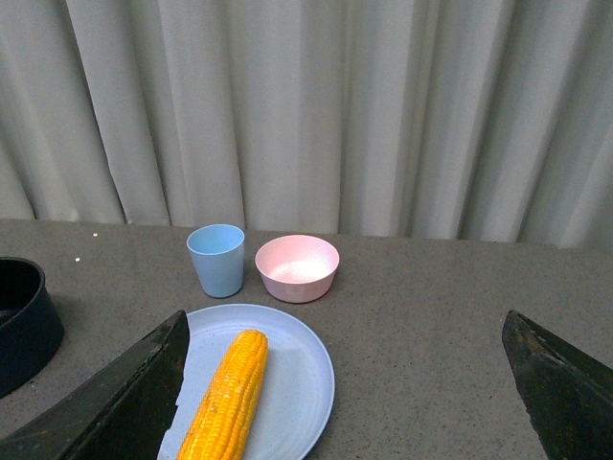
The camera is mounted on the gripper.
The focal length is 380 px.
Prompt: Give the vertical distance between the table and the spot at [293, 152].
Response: 154 millimetres.

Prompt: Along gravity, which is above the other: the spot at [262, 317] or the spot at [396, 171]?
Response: The spot at [396, 171].

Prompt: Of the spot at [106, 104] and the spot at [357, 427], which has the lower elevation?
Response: The spot at [357, 427].

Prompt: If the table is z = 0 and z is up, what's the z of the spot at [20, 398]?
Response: 0 millimetres.

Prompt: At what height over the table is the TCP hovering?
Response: 281 millimetres.

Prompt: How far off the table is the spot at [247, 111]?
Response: 214 millimetres.

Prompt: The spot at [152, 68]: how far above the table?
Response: 277 millimetres.

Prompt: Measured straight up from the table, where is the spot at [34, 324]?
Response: 56 millimetres.

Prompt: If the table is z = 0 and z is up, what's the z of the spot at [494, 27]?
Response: 334 millimetres.

